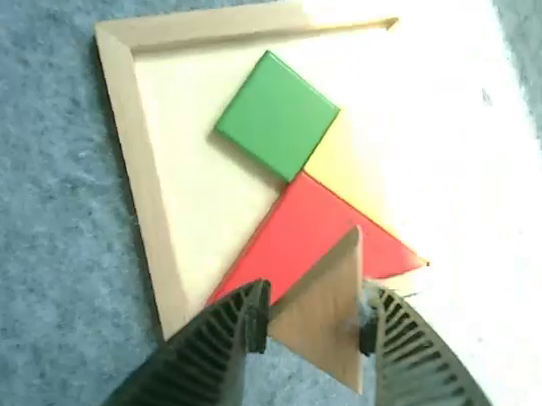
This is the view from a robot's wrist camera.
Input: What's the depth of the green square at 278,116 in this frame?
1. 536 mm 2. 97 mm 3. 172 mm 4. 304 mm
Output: 3. 172 mm
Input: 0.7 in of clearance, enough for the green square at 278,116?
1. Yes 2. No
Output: 2. No
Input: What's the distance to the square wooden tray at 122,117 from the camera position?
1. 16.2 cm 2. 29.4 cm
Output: 1. 16.2 cm
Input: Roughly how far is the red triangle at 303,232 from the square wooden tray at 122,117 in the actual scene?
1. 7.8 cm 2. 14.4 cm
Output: 1. 7.8 cm
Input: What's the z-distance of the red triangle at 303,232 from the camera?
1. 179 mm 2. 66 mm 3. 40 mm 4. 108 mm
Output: 1. 179 mm
